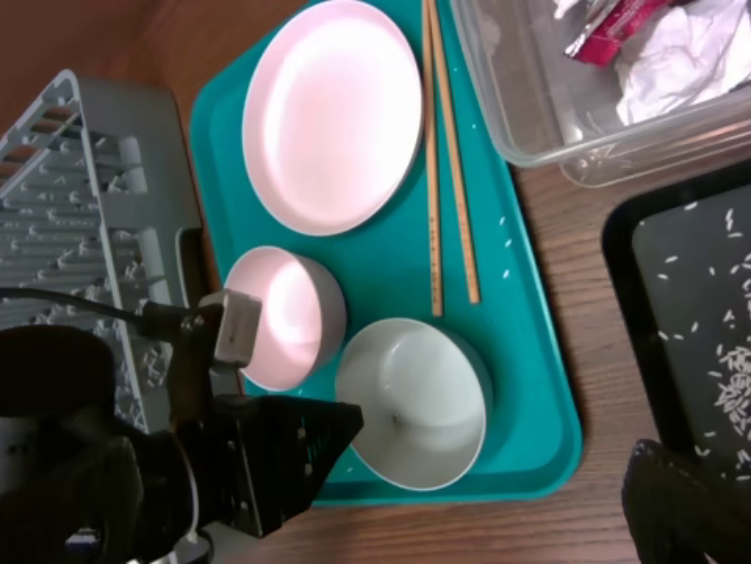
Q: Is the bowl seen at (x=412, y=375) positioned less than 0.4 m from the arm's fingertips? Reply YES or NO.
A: YES.
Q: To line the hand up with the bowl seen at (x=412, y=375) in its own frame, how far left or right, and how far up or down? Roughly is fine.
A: Right 2 cm, down 16 cm.
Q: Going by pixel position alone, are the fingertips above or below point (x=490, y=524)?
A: Above.
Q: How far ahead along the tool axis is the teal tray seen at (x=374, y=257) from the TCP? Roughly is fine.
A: 31 cm.
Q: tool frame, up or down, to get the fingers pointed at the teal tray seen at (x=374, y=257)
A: Down.
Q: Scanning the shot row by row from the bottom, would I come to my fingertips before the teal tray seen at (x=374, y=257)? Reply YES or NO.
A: YES.
